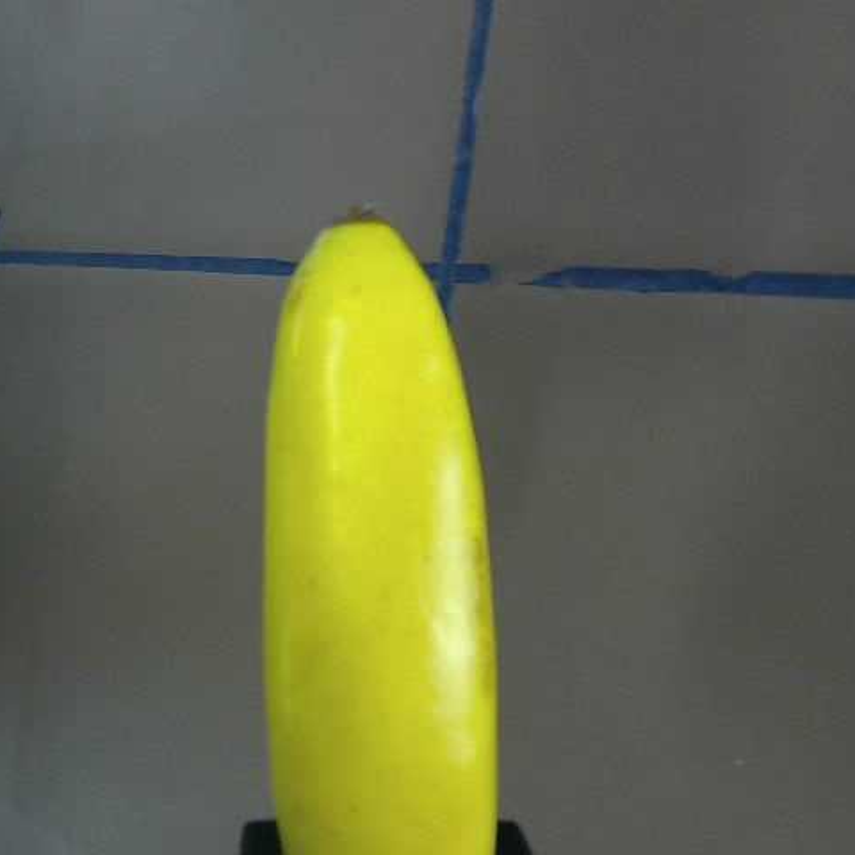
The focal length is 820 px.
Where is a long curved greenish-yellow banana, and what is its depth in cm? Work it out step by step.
Position in the image: (378, 565)
Endpoints: (266, 534), (485, 534)
Size in pixels = 485 - 266 = 219 px
Physical size ~ 3.5 cm
Depth = focal length * physical size / size in pixels = 820 * 3.5 / 219 = 13.1 cm
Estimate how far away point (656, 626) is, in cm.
36.0
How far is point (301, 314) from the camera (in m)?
0.147
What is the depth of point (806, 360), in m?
0.334
